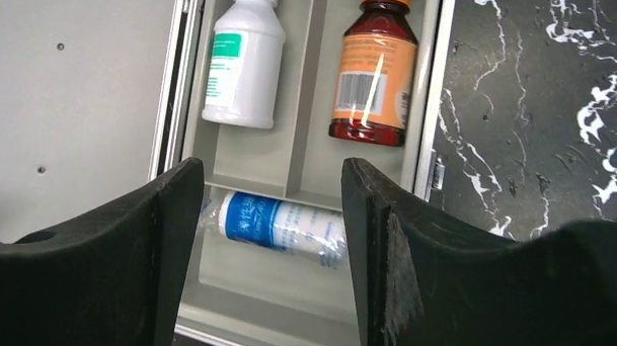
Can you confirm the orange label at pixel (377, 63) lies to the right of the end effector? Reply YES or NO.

YES.

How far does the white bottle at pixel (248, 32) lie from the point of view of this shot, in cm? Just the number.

24.2

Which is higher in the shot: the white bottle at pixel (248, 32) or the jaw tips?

The white bottle at pixel (248, 32).

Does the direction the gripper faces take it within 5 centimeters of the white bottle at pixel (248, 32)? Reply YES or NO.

YES.

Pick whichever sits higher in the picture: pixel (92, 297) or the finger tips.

The finger tips.

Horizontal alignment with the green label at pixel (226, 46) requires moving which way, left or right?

left

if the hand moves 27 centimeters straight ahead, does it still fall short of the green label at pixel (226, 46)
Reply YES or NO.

NO.

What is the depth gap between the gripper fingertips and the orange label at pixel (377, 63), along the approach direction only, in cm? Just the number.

8.2

